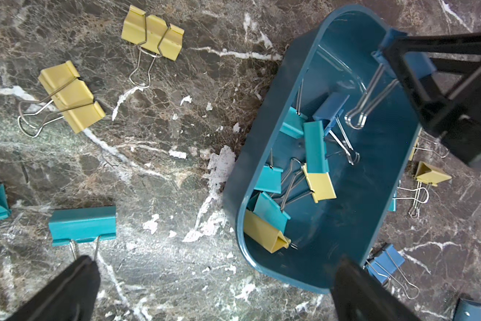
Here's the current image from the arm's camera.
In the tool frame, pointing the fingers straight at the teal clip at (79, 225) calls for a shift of 0.11 m to the left and 0.07 m down.
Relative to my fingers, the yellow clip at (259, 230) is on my right.
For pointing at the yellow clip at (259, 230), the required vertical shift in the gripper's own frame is down.
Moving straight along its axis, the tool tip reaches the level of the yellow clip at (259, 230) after 0.11 m.
